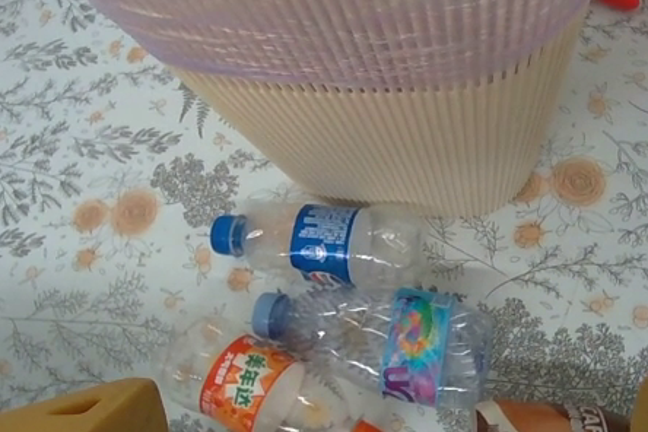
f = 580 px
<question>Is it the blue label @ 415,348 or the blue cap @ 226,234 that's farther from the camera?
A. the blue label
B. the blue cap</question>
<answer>B. the blue cap</answer>
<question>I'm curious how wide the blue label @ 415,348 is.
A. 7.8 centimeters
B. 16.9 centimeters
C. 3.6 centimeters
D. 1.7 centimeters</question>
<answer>C. 3.6 centimeters</answer>
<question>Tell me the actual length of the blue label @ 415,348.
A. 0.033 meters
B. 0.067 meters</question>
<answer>B. 0.067 meters</answer>
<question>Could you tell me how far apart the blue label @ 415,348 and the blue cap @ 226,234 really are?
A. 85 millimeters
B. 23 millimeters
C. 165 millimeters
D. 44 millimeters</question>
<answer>C. 165 millimeters</answer>
